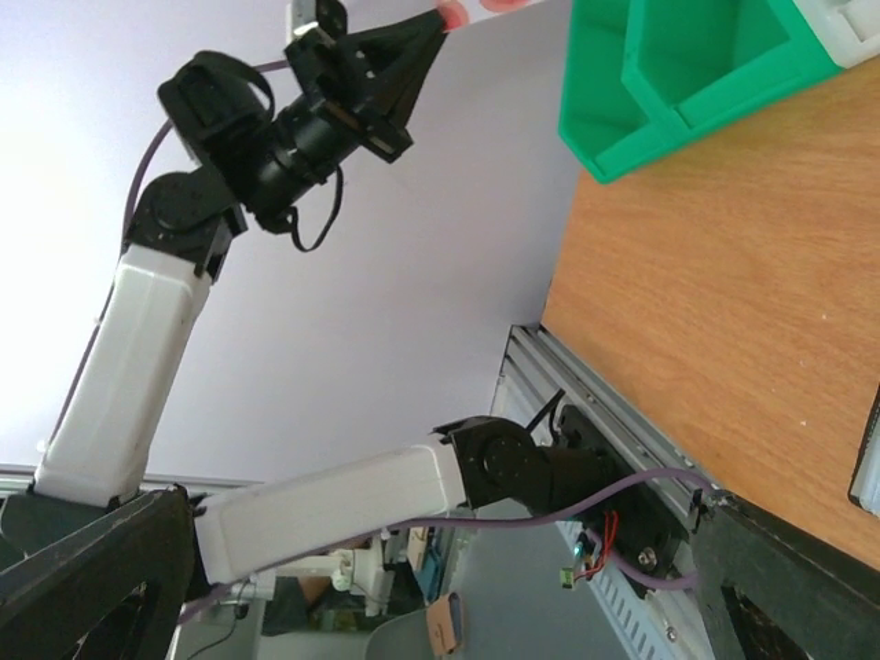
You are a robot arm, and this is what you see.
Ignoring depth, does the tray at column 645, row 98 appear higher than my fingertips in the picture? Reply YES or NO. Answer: YES
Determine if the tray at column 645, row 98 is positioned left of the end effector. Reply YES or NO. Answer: NO
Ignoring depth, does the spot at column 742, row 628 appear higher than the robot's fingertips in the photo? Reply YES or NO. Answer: NO
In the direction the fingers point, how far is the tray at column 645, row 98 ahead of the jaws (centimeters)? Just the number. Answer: 34.7
